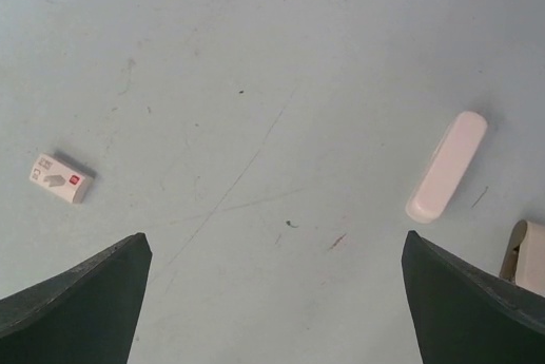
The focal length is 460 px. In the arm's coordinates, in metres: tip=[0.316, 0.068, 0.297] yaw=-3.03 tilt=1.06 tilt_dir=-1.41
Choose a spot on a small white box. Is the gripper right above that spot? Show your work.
Small white box: pixel (65, 182)
Where the gripper would land: (301, 261)
Offset right in the picture ≈ -0.229 m
Offset up in the picture ≈ 0.077 m
Picture right, in the arm's axes = (cos(yaw), sin(yaw)) = (cos(-3.03), sin(-3.03)) = (-0.994, -0.111)
Picture up, in the arm's axes = (-sin(yaw), cos(yaw)) = (0.111, -0.994)
Move = offset right · picture right + offset up · picture up = -0.229 · (-0.994, -0.111) + 0.077 · (0.111, -0.994) = (0.236, -0.051) m
New position = tip + move = (0.316, 0.068) + (0.236, -0.051) = (0.552, 0.017) m
Length of the move = √(0.236² + (-0.051)²) = 0.241 m
Lined up (within 0.02 m)? 0.241 ≥ 0.02, so no
